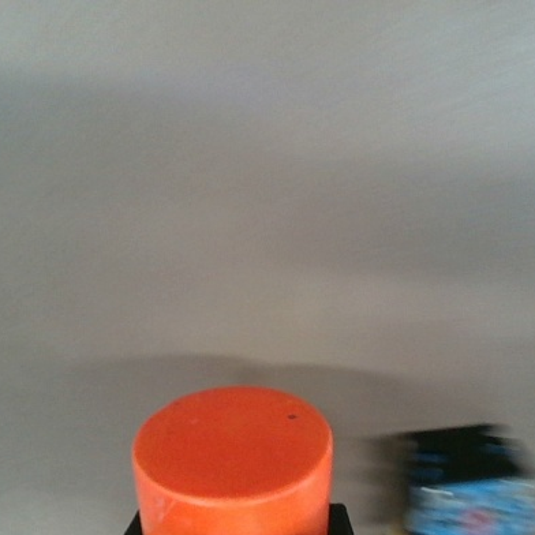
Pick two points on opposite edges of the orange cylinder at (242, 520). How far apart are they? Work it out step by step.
Actual span ~ 4.0 cm
Edges: (141, 520), (326, 520)
Span in the image = 326 - 141 = 185 px
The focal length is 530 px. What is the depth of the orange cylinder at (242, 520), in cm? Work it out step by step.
Depth = focal length * actual span / span in the image = 530 * 4.0 / 185 = 11.5 cm
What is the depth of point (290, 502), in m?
0.10
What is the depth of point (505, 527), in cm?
16.6
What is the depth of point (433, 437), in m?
0.18
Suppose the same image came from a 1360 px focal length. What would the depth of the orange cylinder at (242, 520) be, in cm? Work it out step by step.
Depth = focal length * actual span / span in the image = 1360 * 4.0 / 185 = 29.4 cm
